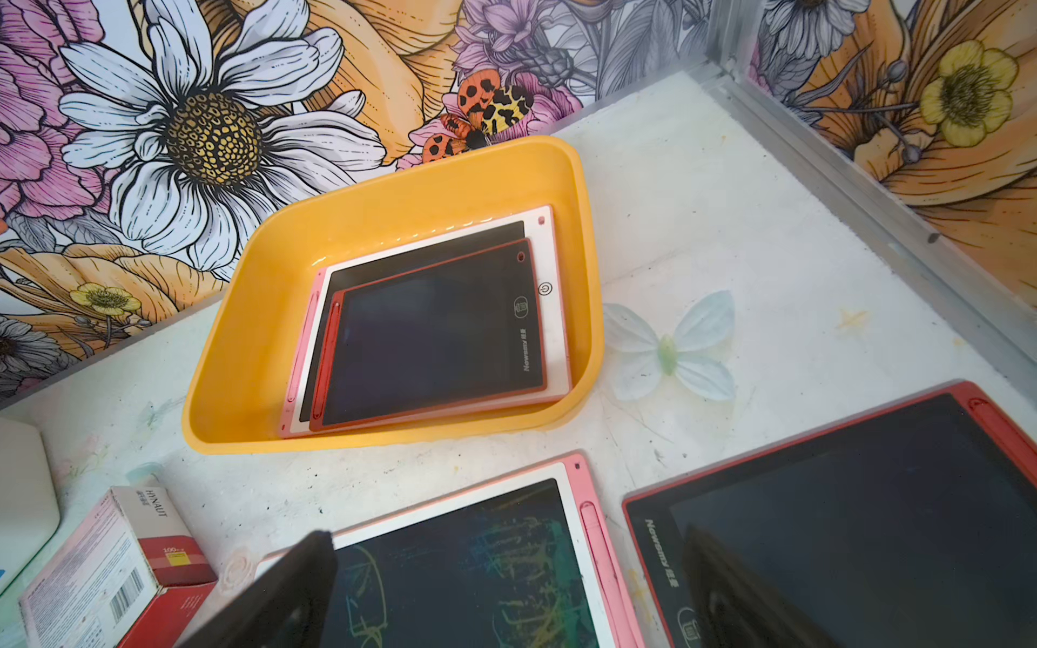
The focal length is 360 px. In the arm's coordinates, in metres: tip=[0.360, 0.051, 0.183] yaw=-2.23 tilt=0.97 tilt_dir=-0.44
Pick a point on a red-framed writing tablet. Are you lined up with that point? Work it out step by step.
Red-framed writing tablet: pixel (427, 331)
Spot straight below the gripper: (587, 541)
Offset right in the image ≈ -0.137 m
Offset up in the image ≈ 0.165 m
Image right, in the arm's axes = (cos(yaw), sin(yaw)) = (cos(-2.23), sin(-2.23)) = (-0.612, -0.790)
Image up, in the arm's axes = (-sin(yaw), cos(yaw)) = (0.790, -0.612)
Move = offset right × image right + offset up × image up = -0.137 × (-0.612, -0.790) + 0.165 × (0.790, -0.612) = (0.214, 0.007) m
Goal = tip + move = (0.360, 0.051) + (0.214, 0.007) = (0.574, 0.058) m
Distance to move = √(0.214² + 0.007²) = 0.214 m
Lined up (within 0.02 m)? 0.214 ≥ 0.02, so no
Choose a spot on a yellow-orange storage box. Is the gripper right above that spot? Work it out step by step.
Yellow-orange storage box: pixel (235, 359)
Spot straight below the gripper: (587, 541)
Offset right in the image ≈ -0.317 m
Offset up in the image ≈ 0.141 m
Image right, in the arm's axes = (cos(yaw), sin(yaw)) = (cos(-2.23), sin(-2.23)) = (-0.612, -0.790)
Image up, in the arm's axes = (-sin(yaw), cos(yaw)) = (0.790, -0.612)
Move = offset right × image right + offset up × image up = -0.317 × (-0.612, -0.790) + 0.141 × (0.790, -0.612) = (0.305, 0.164) m
Goal = tip + move = (0.360, 0.051) + (0.305, 0.164) = (0.665, 0.215) m
Distance to move = √(0.305² + 0.164²) = 0.346 m
Lined up (within 0.02 m)? 0.346 ≥ 0.02, so no
